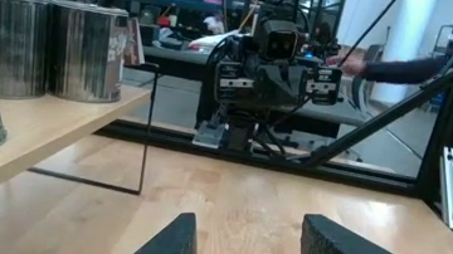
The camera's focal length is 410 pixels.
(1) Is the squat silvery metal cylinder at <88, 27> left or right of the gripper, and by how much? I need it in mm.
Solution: left: 124
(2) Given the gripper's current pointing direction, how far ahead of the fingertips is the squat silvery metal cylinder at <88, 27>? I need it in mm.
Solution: 304
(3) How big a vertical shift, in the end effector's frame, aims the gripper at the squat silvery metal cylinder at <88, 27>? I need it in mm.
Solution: up: 39
